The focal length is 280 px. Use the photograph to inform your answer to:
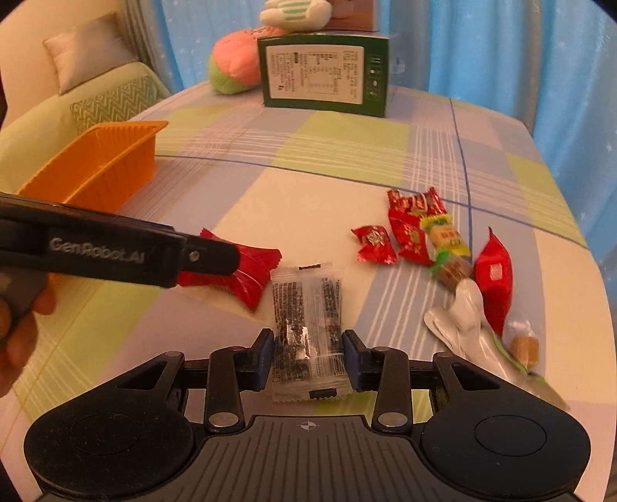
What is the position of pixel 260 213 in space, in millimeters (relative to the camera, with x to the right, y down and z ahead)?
(-44, -49, 257)

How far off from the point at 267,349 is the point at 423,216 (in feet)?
0.618

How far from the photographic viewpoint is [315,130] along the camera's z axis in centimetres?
35.7

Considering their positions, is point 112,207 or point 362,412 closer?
point 362,412

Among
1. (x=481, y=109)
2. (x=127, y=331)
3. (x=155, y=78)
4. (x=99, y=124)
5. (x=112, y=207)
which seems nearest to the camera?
(x=127, y=331)

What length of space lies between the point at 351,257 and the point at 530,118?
55.2 cm

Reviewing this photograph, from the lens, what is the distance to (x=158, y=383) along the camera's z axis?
6.7 centimetres

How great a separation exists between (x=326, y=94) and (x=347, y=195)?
0.227 meters

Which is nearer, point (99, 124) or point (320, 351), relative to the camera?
point (320, 351)

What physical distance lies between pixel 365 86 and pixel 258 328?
0.364 meters

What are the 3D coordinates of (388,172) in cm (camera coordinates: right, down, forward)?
(8.5, -10.0, 28.7)

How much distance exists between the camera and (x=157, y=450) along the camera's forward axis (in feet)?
0.140

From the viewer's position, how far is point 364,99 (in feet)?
1.213

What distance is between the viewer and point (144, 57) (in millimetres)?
1033

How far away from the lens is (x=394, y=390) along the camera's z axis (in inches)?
2.74

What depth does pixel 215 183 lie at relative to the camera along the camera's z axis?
29.5 cm

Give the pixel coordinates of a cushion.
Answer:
(89, 89)

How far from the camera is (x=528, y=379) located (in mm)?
119
